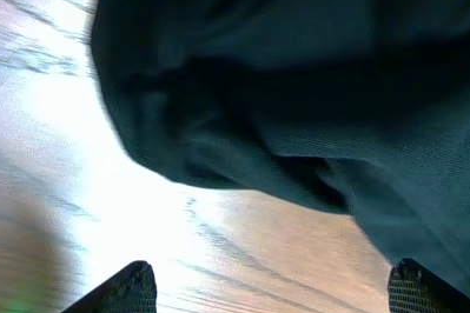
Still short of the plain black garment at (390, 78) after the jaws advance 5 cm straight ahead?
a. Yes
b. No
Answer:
a. Yes
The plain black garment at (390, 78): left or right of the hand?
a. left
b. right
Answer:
b. right
